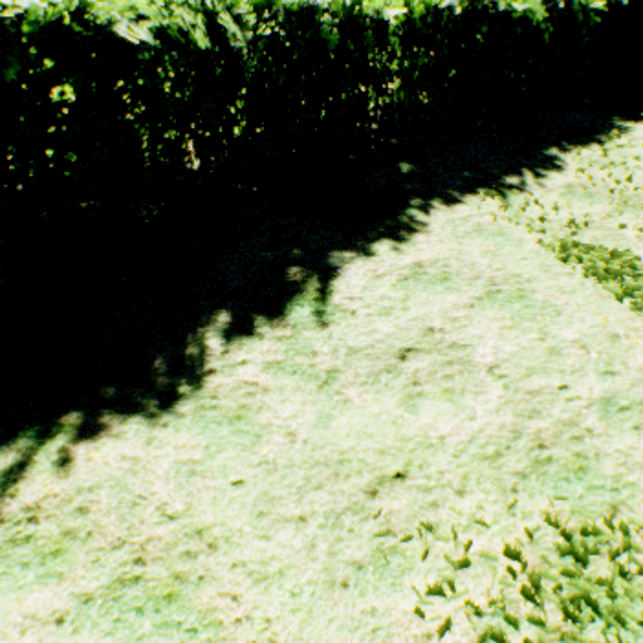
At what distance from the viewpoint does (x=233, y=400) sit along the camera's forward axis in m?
4.44

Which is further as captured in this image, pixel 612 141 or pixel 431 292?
pixel 612 141

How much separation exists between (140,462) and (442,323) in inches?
111

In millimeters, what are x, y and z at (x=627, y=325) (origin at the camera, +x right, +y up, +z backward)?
(2705, -15, -5336)

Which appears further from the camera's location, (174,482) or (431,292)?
(431,292)

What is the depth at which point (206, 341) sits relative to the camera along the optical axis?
4.87 meters

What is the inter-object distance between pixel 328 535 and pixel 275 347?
1.79 m

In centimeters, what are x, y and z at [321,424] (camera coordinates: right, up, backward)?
(-1, -73, -433)

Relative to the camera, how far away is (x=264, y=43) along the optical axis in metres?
6.49

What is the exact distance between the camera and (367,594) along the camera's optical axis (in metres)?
3.28

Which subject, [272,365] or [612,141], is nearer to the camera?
[272,365]

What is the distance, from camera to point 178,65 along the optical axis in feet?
17.9

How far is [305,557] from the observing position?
342cm

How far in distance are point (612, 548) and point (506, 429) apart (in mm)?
995

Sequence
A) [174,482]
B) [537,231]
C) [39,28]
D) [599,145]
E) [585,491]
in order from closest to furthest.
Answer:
[174,482]
[585,491]
[39,28]
[537,231]
[599,145]

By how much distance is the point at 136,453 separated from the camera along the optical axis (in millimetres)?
3839

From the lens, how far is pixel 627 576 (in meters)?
3.48

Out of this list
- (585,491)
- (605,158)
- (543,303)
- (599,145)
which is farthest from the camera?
(599,145)

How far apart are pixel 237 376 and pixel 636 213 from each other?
6.41 metres

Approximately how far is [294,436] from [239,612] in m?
1.31

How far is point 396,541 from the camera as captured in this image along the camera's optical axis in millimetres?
3602

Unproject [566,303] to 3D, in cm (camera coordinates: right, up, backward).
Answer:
(229, 19, -558)

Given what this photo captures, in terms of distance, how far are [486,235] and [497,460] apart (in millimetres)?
3245
